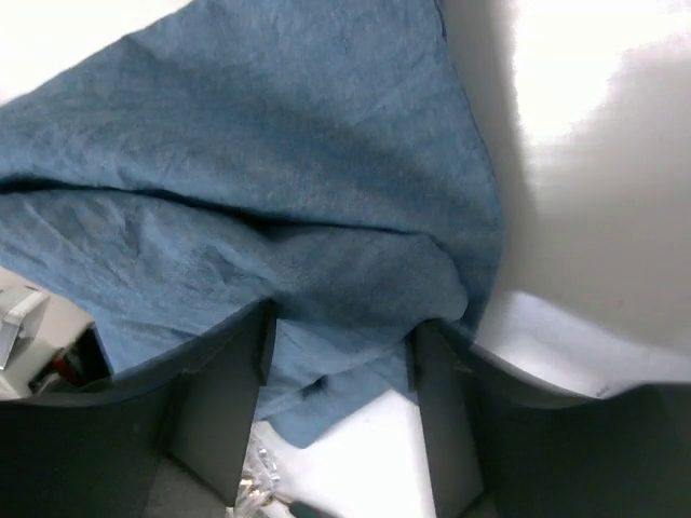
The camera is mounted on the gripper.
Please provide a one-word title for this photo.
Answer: Gripping
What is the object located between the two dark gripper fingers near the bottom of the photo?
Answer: It is a piece of folded fabric.
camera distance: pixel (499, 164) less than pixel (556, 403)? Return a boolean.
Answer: false
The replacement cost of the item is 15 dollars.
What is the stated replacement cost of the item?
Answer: The stated replacement cost is 15 dollars.
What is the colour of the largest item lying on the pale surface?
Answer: Muted blue
